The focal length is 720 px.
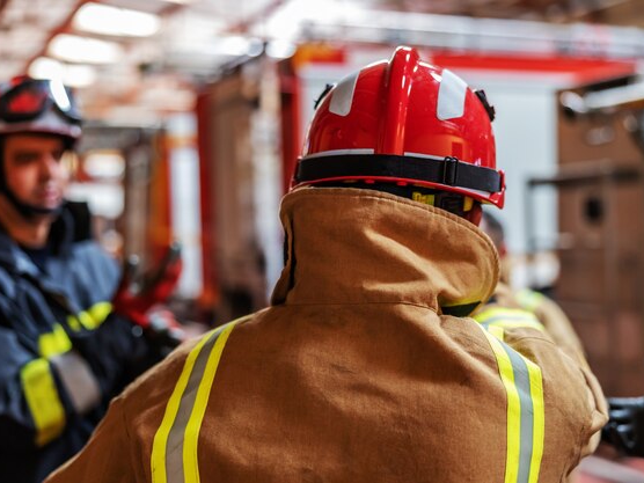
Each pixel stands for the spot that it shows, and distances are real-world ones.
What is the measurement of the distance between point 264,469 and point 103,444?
1.00ft

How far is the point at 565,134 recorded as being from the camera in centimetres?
580

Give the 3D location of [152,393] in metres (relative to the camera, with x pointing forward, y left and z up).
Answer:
(1.17, 0.28, -0.25)

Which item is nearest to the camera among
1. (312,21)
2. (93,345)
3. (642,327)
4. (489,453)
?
(489,453)

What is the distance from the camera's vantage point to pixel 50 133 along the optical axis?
2347 mm

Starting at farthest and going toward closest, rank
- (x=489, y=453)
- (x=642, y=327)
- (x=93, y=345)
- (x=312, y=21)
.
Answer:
(x=312, y=21)
(x=642, y=327)
(x=93, y=345)
(x=489, y=453)

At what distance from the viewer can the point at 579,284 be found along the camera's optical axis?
5351 millimetres

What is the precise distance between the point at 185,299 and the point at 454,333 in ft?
25.5

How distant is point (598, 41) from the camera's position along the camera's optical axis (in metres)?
7.99

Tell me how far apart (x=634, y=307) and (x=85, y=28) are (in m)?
5.56

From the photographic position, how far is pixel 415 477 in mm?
1004

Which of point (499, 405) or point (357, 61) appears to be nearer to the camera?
point (499, 405)

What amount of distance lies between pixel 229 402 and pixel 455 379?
34 cm

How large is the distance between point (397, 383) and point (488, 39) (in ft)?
21.4

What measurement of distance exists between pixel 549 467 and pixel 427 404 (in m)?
0.20

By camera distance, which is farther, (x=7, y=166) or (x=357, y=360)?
(x=7, y=166)

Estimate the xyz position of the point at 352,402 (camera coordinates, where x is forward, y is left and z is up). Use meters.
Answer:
(1.03, -0.04, -0.23)

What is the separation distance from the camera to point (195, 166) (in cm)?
1018

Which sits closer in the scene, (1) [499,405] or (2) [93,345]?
(1) [499,405]

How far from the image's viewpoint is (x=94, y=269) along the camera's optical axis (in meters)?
2.57

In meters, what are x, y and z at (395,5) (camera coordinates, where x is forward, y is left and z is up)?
(8.60, -0.88, 2.83)

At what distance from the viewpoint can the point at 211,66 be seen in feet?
21.5

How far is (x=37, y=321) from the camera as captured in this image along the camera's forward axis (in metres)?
2.16
